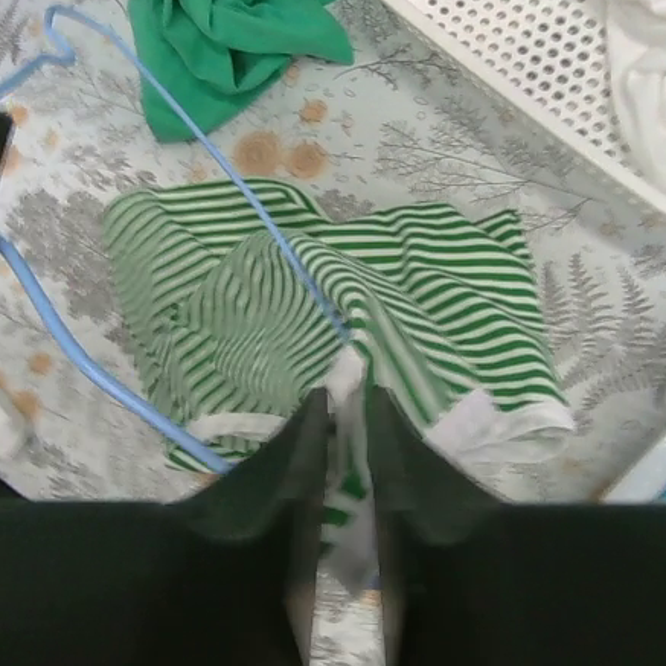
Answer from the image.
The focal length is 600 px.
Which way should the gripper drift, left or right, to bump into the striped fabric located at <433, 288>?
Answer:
Right
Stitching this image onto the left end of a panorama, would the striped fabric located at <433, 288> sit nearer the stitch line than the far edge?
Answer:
Yes
